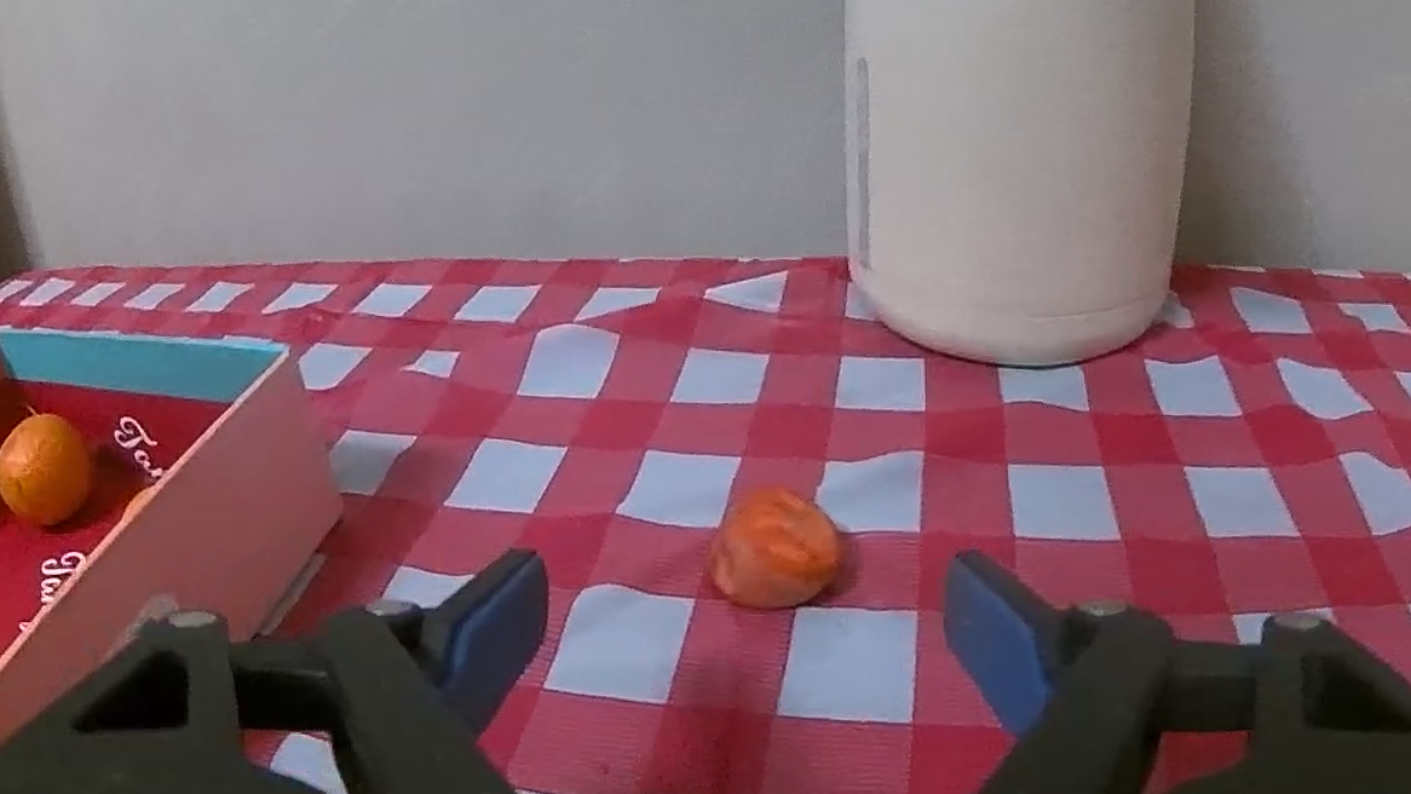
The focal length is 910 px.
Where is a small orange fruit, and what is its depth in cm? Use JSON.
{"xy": [42, 469], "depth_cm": 22.6}
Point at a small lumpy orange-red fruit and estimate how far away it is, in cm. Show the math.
Location: (775, 550)
Edge pixels: (712, 548), (840, 548)
Size in the image = 840 - 712 = 128 px
Actual size ≈ 3.1 cm
Distance = focal length · actual size / size in the image = 910 · 3.1 / 128 = 22.0 cm
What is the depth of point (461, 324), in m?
0.358
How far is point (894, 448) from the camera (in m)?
0.270
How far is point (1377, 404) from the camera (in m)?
0.264
